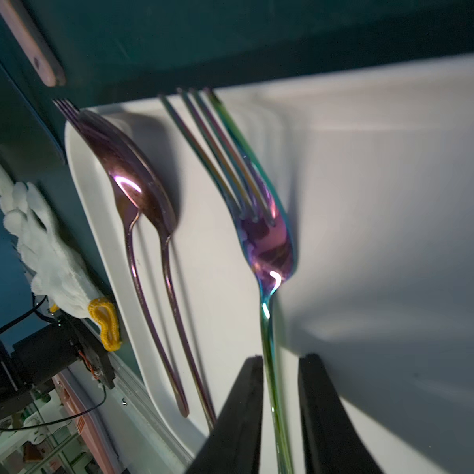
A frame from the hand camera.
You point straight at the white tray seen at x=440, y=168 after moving 2.9 cm right and 7.3 cm up.
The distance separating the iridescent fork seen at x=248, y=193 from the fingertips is 6.4 cm.
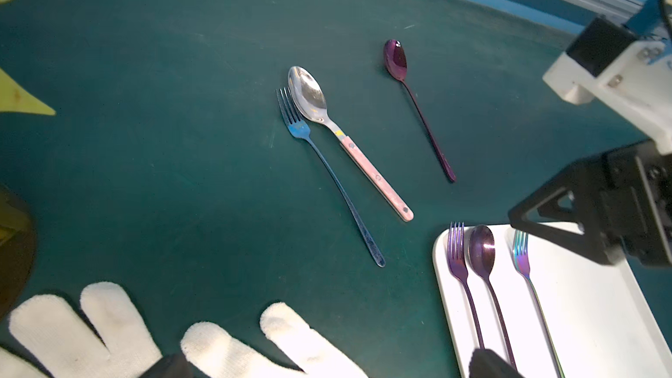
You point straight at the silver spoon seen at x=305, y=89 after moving 2.8 cm left and 3.0 cm up.
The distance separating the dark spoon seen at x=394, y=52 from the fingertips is 38.6 cm.
